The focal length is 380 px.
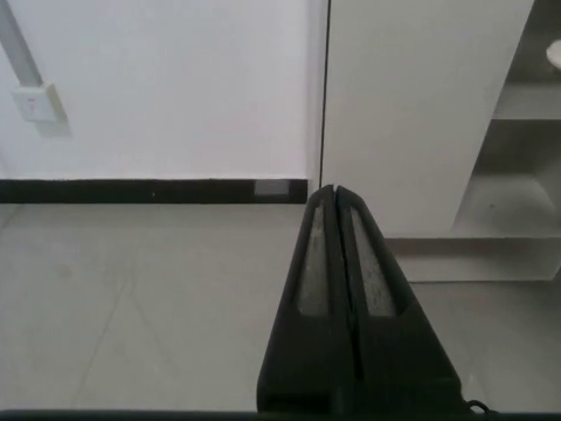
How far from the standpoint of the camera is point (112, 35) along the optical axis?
65.9 centimetres

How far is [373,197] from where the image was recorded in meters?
0.559

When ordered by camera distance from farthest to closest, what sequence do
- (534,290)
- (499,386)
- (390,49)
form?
(534,290)
(499,386)
(390,49)

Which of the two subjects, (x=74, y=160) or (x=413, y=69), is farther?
(x=74, y=160)

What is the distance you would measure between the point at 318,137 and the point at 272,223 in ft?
1.120

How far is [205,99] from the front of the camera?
725 millimetres

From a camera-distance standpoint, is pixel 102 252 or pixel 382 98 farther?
pixel 102 252

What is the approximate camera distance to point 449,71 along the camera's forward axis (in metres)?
0.441

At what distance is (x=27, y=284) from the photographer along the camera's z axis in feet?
2.348

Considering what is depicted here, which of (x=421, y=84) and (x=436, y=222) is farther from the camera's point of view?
(x=436, y=222)

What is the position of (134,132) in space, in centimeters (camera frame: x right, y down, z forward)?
(-28.7, -15.4, 76.8)

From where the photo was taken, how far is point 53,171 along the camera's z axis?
32.47 inches

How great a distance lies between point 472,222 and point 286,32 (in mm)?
454

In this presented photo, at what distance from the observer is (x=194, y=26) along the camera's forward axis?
646 mm

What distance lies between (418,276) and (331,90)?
16.11 inches

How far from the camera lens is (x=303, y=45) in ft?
2.156

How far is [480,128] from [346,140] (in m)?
0.180

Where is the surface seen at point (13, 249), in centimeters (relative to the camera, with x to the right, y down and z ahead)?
(-52.9, 7.8, 77.7)

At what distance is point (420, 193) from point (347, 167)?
123 millimetres

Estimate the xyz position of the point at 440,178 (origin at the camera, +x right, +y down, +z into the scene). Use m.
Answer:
(0.232, -0.047, 0.538)

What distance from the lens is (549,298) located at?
26.21 inches

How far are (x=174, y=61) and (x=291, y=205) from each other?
0.365 meters

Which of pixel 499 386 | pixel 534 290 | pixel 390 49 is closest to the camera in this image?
pixel 390 49
